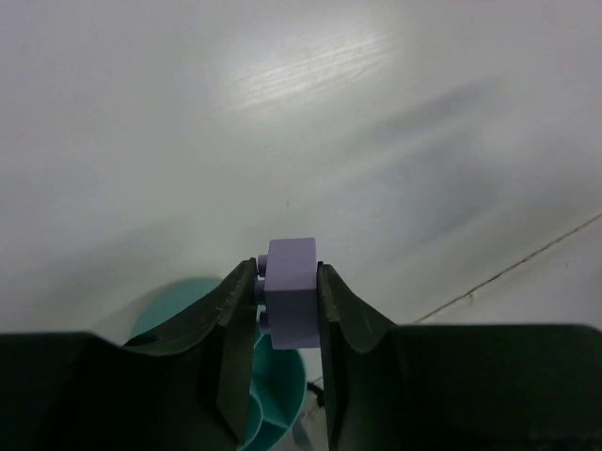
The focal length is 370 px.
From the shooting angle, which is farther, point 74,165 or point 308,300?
point 74,165

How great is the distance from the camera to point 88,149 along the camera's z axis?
296 mm

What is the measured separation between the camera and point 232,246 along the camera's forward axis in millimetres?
355

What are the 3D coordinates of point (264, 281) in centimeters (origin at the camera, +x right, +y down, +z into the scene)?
(-1.4, 2.0, 13.0)

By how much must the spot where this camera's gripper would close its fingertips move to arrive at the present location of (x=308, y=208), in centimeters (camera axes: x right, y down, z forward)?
(1.0, -3.6, 22.2)

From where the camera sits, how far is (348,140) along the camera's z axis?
36.7 centimetres

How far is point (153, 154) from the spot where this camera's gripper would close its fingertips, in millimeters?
219

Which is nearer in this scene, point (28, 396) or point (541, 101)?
point (28, 396)

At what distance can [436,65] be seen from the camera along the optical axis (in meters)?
0.379

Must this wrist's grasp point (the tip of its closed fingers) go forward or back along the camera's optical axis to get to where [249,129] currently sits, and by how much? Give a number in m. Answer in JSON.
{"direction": "forward", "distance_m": 0.184}

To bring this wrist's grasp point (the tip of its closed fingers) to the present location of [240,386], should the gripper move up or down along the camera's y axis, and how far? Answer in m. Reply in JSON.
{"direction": "down", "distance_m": 0.026}

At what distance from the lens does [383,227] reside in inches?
15.95

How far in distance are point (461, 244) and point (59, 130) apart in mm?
427

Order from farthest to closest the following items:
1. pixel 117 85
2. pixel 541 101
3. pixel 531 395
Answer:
pixel 541 101 → pixel 117 85 → pixel 531 395

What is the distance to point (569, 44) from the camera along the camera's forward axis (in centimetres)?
42.9

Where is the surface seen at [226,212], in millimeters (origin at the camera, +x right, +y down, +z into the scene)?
(-73, -12, 345)

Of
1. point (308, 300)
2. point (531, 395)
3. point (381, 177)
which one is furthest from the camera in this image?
point (381, 177)

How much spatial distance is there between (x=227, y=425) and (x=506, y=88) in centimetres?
46.0

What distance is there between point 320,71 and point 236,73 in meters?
0.078

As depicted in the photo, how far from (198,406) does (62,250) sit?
30.6 cm

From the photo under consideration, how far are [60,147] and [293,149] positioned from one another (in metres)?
0.193

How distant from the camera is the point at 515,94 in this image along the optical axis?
1.381 ft

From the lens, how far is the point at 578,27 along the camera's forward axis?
0.427 meters

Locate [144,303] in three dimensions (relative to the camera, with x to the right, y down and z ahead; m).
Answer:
(-0.148, 0.072, 0.340)

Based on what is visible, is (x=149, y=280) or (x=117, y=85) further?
(x=149, y=280)

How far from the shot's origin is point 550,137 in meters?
0.454

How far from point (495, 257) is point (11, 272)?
0.515 m
